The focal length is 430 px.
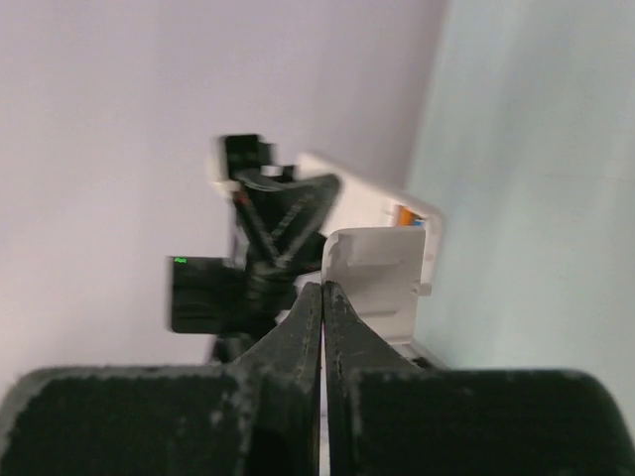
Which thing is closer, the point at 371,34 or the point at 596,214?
the point at 596,214

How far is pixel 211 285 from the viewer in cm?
38.7

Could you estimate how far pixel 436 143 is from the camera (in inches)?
28.73

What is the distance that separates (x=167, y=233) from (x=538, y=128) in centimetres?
56.8

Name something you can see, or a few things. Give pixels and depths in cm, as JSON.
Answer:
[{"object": "thin white battery cover", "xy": [379, 273], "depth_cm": 14.5}, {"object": "white box", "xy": [360, 194], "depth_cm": 27.2}]

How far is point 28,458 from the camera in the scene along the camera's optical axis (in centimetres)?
3.1

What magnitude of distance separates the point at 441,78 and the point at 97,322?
71.3 centimetres

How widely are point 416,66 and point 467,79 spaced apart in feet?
0.402

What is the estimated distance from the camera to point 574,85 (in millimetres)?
487

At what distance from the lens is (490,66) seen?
0.622 meters

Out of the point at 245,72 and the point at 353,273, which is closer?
the point at 353,273

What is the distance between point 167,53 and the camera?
0.628m

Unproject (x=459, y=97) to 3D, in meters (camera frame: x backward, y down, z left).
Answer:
(-0.684, -0.227, -0.230)

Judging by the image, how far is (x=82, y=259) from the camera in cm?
67.3

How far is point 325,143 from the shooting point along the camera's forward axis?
744 mm

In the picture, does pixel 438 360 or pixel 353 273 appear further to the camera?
pixel 438 360

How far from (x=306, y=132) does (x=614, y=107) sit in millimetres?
442

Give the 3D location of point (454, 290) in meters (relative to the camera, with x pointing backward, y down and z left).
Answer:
(-0.649, 0.080, -0.211)
